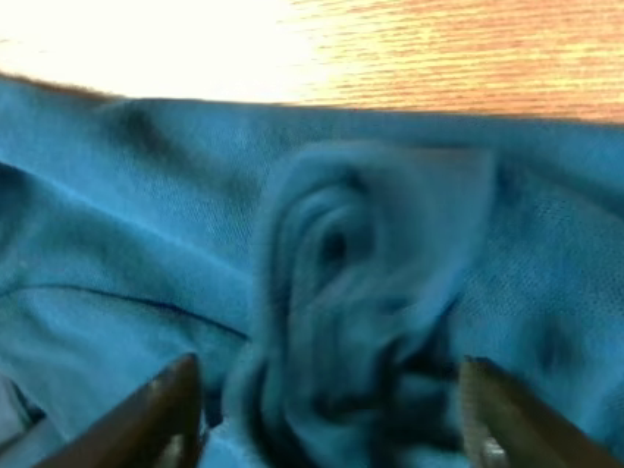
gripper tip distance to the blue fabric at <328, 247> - 6.0 centimetres
